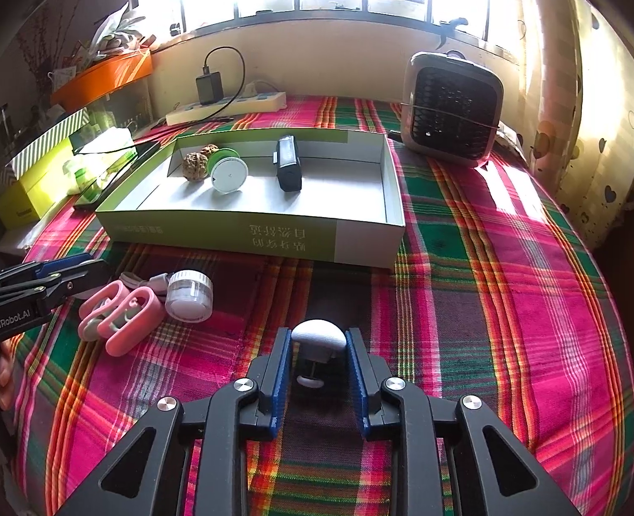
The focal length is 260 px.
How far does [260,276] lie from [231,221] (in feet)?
0.125

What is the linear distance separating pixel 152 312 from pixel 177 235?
0.201ft

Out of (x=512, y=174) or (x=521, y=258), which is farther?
(x=512, y=174)

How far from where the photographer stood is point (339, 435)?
94mm

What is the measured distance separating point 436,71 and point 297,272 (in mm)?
256

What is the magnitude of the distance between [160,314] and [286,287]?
8.0 centimetres

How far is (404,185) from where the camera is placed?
9.01 inches

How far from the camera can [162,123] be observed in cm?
46.4

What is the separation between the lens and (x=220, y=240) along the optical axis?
159 mm

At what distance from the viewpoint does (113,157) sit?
0.293 meters

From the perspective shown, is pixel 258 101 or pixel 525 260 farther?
pixel 258 101

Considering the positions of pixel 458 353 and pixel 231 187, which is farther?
pixel 231 187

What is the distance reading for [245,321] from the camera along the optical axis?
0.445 ft

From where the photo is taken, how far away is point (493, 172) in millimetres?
273

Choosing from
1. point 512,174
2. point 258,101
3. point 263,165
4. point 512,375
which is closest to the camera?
point 512,375

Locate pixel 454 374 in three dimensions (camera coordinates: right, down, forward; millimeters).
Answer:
(73, 61, 111)

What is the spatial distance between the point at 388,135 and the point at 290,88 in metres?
0.316

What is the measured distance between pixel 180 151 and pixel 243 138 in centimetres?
8.9

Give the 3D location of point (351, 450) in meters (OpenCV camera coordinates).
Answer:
(0.016, 0.085, 0.089)

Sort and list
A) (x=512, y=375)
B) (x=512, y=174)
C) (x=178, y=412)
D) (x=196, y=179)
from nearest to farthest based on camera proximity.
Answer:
(x=178, y=412) → (x=512, y=375) → (x=196, y=179) → (x=512, y=174)

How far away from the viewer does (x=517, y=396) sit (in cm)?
9.5

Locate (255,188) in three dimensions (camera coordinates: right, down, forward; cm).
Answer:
(-5.6, -6.3, 22.1)

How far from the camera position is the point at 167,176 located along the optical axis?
0.251 metres
